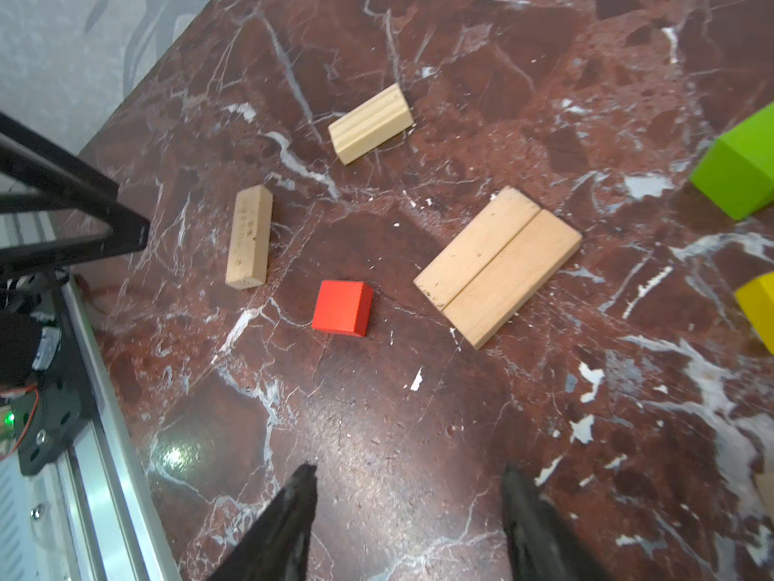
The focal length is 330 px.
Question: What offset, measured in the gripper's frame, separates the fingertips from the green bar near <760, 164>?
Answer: Shift 14.9 centimeters to the right, 7.1 centimeters up and 8.0 centimeters forward.

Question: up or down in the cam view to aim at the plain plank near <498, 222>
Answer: Nudge it up.

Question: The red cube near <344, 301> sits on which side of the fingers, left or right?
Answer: Left, as far as I can tell.

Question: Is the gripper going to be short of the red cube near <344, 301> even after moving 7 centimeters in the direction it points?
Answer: Yes

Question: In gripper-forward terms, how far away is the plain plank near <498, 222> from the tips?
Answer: I'd say 11.6 centimeters.

